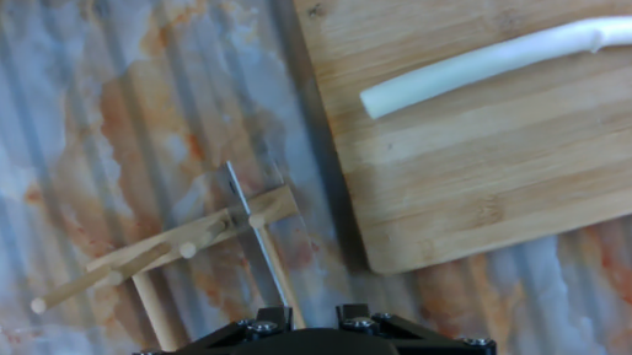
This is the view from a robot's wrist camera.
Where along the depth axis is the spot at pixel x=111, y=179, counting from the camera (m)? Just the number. 0.418
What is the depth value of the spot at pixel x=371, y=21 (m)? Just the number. 0.385
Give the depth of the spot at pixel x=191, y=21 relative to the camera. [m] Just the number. 0.408
